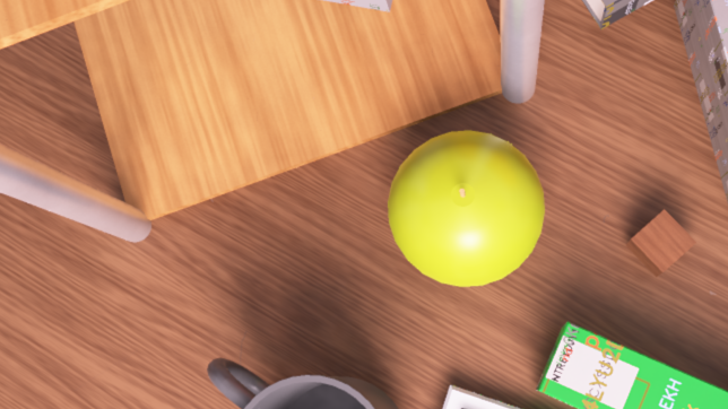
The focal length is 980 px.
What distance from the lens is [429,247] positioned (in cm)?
49.8

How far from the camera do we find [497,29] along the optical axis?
1.908 ft

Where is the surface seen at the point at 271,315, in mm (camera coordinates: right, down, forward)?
(-53, 65, 570)

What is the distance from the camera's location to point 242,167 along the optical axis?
1.909ft

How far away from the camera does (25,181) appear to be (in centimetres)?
43.8

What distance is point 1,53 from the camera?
624mm

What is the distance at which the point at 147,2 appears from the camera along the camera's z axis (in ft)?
2.00

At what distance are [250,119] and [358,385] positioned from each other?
18.1 cm

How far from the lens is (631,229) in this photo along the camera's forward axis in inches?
21.65

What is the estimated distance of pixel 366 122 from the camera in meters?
0.58

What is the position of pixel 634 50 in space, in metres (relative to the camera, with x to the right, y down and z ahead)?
(0.157, -0.090, 0.568)

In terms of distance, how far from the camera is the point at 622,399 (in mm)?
490

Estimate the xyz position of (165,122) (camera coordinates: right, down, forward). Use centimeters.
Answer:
(-12.0, -4.9, 59.4)

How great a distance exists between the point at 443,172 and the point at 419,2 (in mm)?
138
